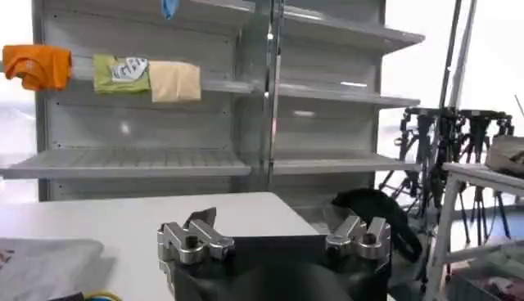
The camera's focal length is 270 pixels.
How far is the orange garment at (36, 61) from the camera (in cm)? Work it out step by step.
True span ≈ 15.1 cm
Opposite edges: (36, 45), (36, 90)
Span in pixels = 90 − 45 = 45 px
Depth = focal length × true span ÷ span in pixels = 270 × 15.1 ÷ 45 = 90.6 cm
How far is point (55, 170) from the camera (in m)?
0.977
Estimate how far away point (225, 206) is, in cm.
57.9
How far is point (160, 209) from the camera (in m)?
0.541
